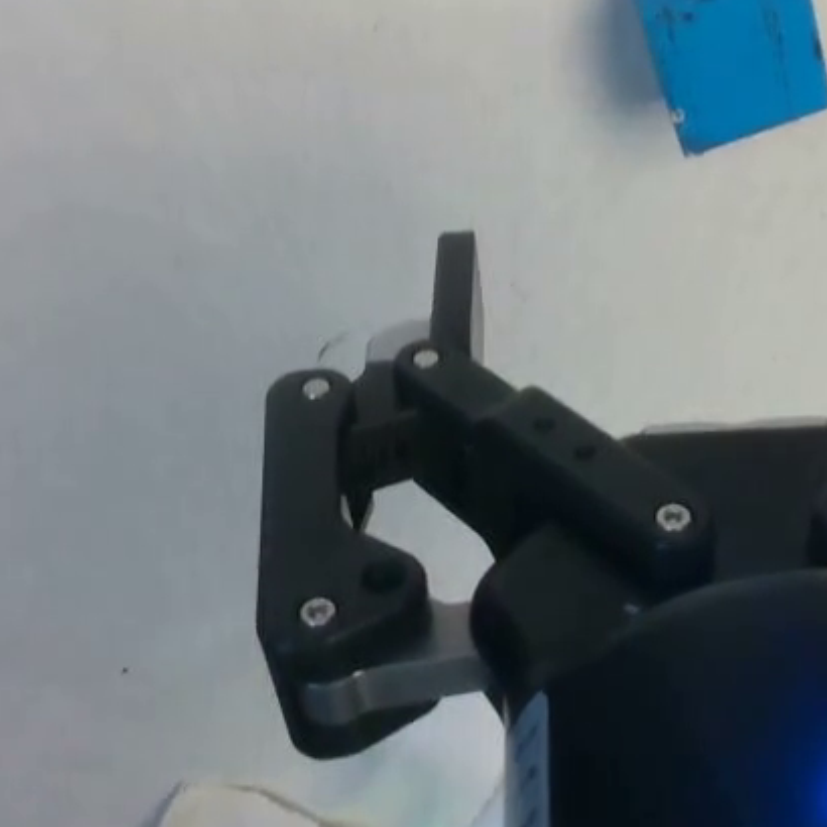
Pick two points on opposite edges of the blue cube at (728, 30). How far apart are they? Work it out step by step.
Real size ≈ 4.9 cm
Opposite edges: (652, 57), (812, 1)
Size in pixels = √((812 − 652)² + (57 − 1)²) = 170 px
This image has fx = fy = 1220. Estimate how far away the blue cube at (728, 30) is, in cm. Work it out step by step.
Depth = focal length × real size ÷ size in pixels = 1220 × 4.9 ÷ 170 = 35.2 cm
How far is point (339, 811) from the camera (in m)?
0.667
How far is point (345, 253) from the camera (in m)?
0.464
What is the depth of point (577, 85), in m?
0.429
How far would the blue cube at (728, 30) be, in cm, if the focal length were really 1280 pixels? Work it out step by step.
Depth = focal length × real size ÷ size in pixels = 1280 × 4.9 ÷ 170 = 36.9 cm
